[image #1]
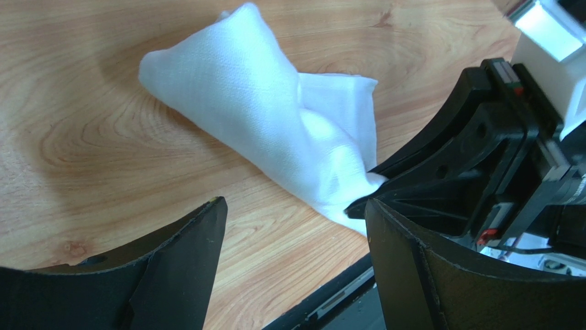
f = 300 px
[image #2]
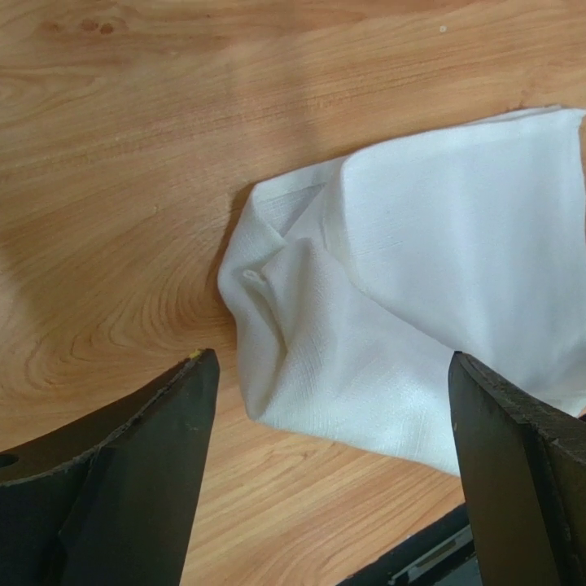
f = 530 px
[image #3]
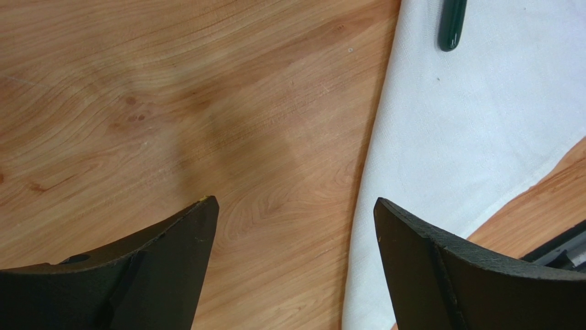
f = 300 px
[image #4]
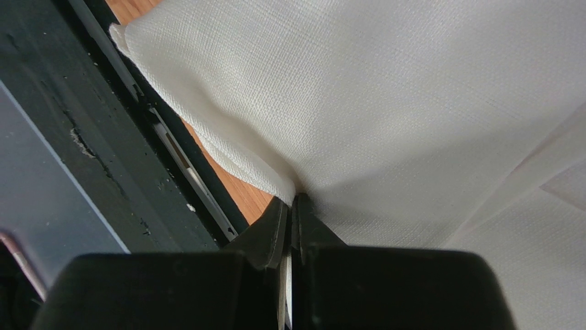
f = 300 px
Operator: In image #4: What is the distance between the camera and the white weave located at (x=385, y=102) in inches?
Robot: 4.3
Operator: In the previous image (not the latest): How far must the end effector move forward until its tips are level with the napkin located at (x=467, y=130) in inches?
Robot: 3.9
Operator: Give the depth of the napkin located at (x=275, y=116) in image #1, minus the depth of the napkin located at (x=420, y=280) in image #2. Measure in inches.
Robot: -4.5
